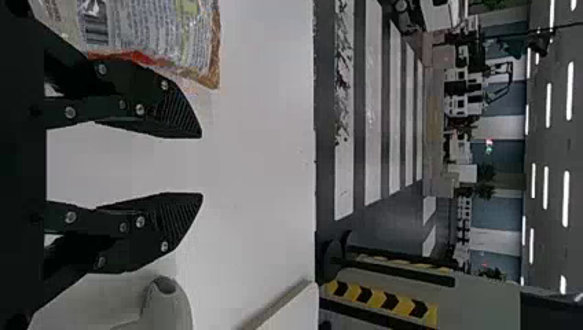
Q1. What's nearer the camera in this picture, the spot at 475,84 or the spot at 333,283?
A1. the spot at 333,283

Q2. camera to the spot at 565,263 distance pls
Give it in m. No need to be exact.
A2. 6.4 m

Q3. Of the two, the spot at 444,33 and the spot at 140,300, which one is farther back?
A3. the spot at 444,33

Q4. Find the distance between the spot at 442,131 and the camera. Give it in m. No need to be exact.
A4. 7.1 m

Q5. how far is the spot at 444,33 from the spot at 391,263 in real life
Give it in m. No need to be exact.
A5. 5.5 m

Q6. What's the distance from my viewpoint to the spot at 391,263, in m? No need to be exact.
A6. 2.7 m

